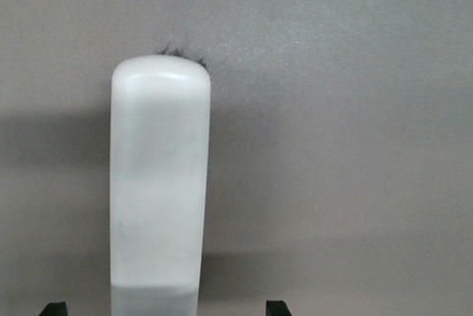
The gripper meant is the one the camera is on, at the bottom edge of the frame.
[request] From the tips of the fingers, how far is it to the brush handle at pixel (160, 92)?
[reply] 3.7 inches
